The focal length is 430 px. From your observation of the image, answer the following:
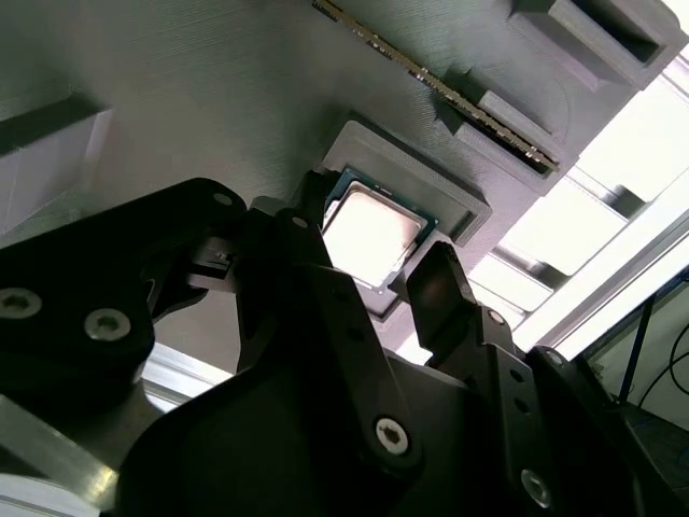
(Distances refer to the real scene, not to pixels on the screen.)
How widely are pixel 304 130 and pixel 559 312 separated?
0.451 ft

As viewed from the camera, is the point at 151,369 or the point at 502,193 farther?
the point at 151,369

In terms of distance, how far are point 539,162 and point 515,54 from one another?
3.5cm

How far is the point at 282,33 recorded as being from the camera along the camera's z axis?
12.7 centimetres

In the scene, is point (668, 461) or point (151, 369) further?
point (668, 461)

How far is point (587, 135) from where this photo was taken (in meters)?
0.142

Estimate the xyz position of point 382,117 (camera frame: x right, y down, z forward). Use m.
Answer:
(0.013, -0.045, 0.140)

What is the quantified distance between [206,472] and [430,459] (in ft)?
0.118

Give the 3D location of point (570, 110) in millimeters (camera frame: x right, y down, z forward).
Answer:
(74, -47, 137)

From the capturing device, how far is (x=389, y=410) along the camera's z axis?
0.068 m

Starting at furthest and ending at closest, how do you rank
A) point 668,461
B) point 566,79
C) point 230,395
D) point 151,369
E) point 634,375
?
point 668,461, point 634,375, point 151,369, point 566,79, point 230,395

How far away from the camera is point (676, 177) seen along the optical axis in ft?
0.510

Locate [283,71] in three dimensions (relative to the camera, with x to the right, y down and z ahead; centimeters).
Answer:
(-1.9, -5.8, 13.3)

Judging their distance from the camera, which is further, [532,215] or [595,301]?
[595,301]

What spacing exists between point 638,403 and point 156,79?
1.547 m

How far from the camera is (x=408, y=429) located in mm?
67

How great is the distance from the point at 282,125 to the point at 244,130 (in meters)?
0.013

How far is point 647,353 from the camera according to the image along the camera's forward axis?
45.12 inches

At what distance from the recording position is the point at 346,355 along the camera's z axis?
0.074m

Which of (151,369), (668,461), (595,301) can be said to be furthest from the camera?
(668,461)

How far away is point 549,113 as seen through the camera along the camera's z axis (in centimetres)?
13.8

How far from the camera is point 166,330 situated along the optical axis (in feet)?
0.627

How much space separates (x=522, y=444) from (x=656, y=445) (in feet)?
6.096
